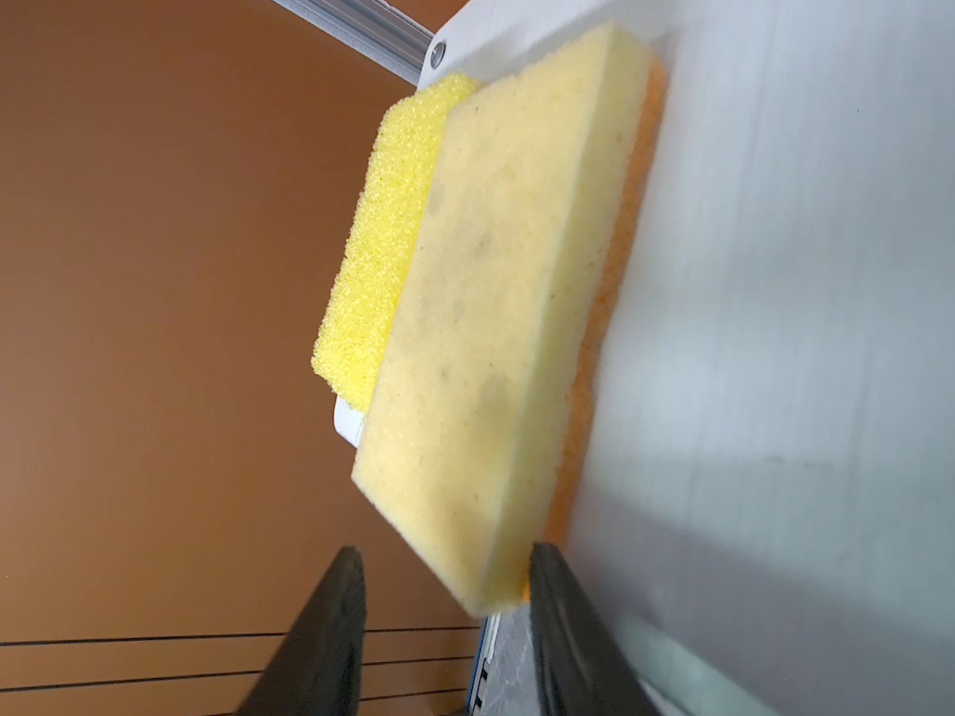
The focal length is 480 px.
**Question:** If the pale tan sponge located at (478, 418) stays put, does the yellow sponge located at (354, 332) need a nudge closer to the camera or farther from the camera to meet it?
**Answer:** closer

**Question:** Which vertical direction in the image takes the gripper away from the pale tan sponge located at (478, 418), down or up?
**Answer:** down

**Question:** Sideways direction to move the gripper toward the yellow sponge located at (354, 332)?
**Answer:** left

